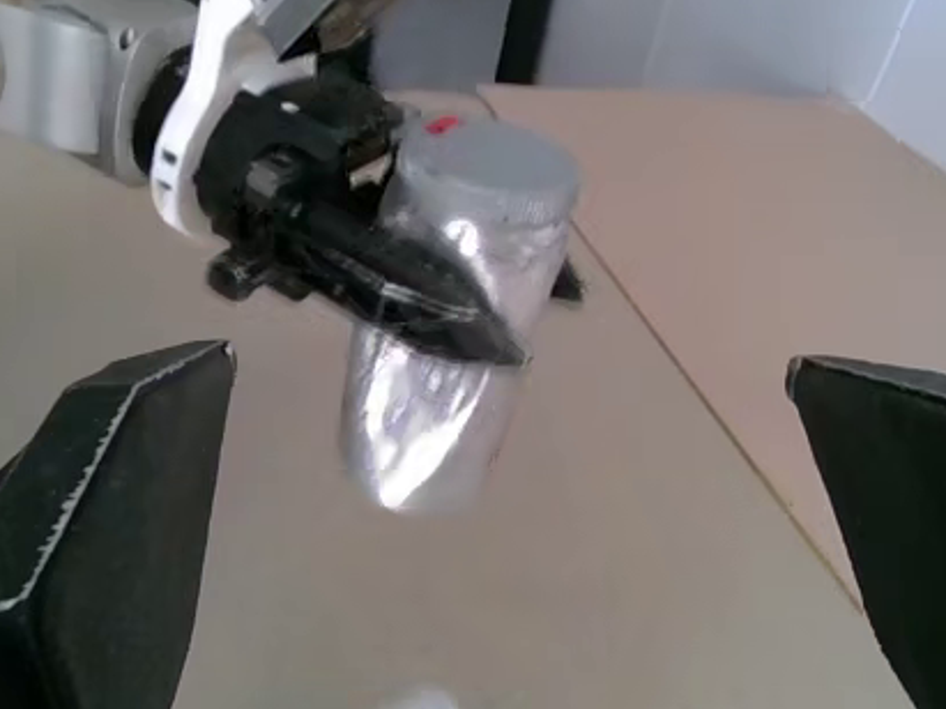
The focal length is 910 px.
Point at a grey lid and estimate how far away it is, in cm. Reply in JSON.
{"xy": [466, 169], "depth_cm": 23.8}
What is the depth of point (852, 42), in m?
0.838
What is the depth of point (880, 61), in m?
0.813
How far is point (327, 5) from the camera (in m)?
0.230
